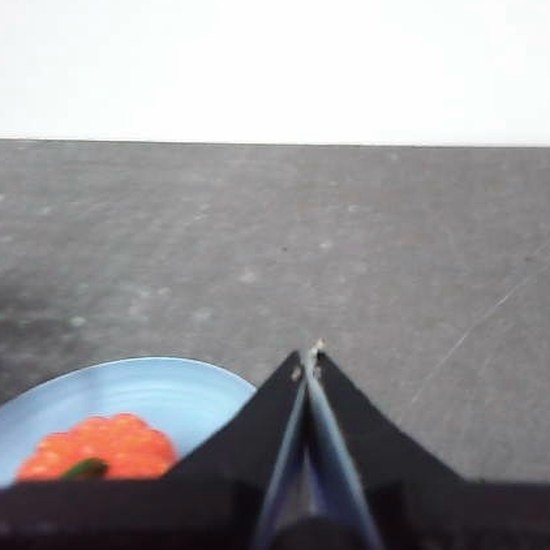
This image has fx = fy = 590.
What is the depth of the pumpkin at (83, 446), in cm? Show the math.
Actual size ≈ 6.7 cm
Edge pixels: (34, 448), (173, 444)
Size in the image = √((173 - 34)² + (448 - 444)²) = 139 px
Distance = focal length × actual size / size in the image = 590 × 6.7 / 139 = 28.4 cm
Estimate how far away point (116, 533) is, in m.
0.051
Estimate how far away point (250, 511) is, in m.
0.065
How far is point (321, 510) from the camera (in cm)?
9.0
